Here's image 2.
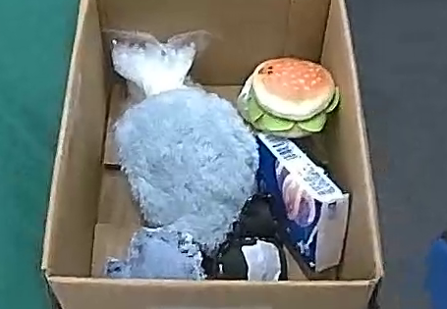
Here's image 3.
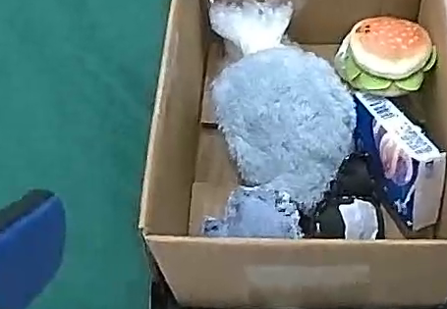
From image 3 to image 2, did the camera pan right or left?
Right.
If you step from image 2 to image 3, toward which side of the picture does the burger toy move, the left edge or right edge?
Right edge.
